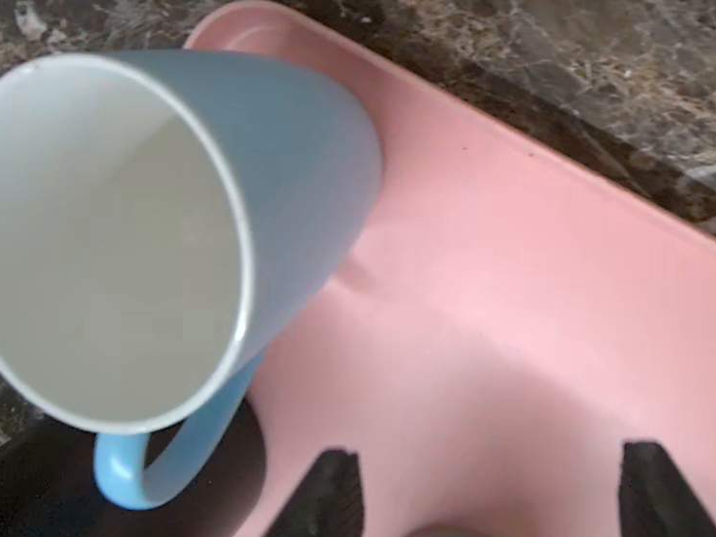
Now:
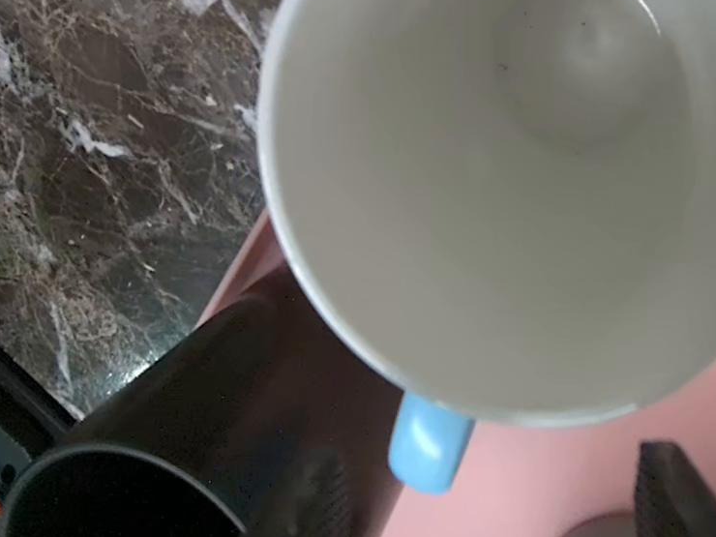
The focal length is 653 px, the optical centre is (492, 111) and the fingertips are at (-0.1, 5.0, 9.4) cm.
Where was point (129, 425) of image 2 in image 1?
out of view
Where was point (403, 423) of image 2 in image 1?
[101, 458]
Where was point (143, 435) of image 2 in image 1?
out of view
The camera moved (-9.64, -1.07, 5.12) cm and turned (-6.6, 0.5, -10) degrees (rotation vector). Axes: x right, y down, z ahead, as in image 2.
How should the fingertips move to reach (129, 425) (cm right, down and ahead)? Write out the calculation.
In image 1: out of view, so can't triangulate
Estimated depth ≈ 14.3 cm
Right of the camera ≈ -8.0 cm
Down from the camera ≈ 6.4 cm
Offset = (right, down, depth) - fingertips = (-8.0, 6.4, 14.3) - (-0.1, 5.0, 9.4) = (-7.9, 1.4, 4.9) cm
If I closed now, would that point be between the fingertips? no
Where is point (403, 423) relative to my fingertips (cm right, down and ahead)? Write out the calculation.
In image 1: (101, 458)
Lens distortion: small
Without the rotation = (101, 458) rotated by (6.6, -0.5, 10) degrees = (66, 300)
Shift in x = 66 - 403 = -337 px
Pixels from centre = 66 - 492 = -426 px
Depth = (focal length * move right - pixels from centre * move ahead) / shift = (653 * (-9.64) - (-426) * 5.12) / (-337) = (-6294.92 - (-2181.12)) / (-337) = -4113.8 / (-337) = 12.2 cm
Right of the camera ≈ -1.7 cm
Down from the camera ≈ 5.5 cm
Offset = (right, down, depth) - fingertips = (-1.7, 5.5, 12.2) - (-0.1, 5.0, 9.4) = (-1.6, 0.5, 2.8) cm
If I closed now, would that point be between the fingertips? no
